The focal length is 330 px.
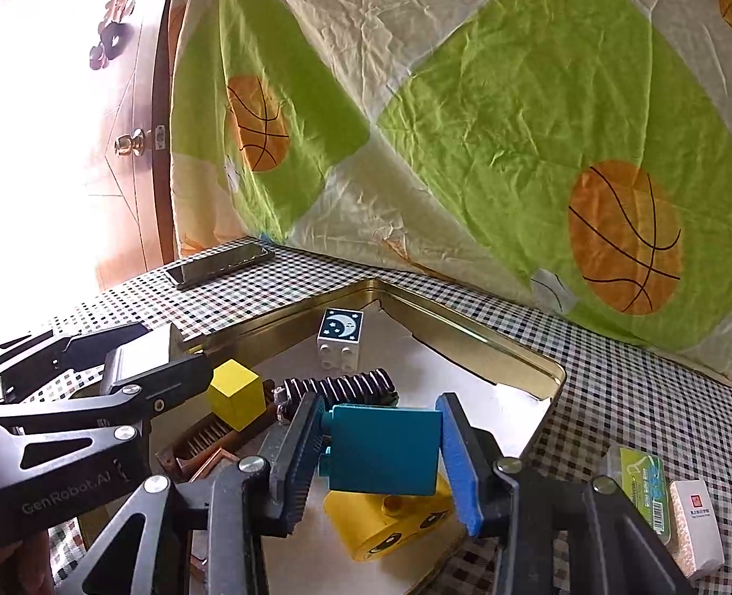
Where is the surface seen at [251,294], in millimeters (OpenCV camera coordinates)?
(-138, -5, 380)

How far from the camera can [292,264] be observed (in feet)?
1.533

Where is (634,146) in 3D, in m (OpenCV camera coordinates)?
(0.265, -0.157, 0.222)

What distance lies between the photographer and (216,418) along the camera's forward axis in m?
0.182

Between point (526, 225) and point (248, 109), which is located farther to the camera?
point (248, 109)

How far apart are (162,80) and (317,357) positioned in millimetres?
668

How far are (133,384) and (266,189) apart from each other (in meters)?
0.412

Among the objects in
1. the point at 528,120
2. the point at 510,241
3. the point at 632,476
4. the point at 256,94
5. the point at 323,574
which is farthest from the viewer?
the point at 256,94

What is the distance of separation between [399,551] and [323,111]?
46.8cm

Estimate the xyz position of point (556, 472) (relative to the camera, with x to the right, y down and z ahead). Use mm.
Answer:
(130, 119, 175)

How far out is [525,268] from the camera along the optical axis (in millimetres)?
352

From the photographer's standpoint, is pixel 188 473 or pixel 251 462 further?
pixel 188 473

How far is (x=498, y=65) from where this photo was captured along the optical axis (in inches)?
10.24

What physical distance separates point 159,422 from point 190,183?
512 mm

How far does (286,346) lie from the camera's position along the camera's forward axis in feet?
0.880

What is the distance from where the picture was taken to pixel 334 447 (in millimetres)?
105

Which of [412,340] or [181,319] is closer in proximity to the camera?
[412,340]

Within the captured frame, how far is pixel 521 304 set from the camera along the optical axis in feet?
1.256

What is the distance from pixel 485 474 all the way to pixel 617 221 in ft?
1.060

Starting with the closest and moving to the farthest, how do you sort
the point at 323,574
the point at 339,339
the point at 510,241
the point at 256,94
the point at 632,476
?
the point at 323,574 < the point at 632,476 < the point at 339,339 < the point at 510,241 < the point at 256,94

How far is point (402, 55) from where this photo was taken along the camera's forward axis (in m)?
0.303

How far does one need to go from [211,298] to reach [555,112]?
1.421 ft

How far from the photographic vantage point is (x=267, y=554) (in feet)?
0.398
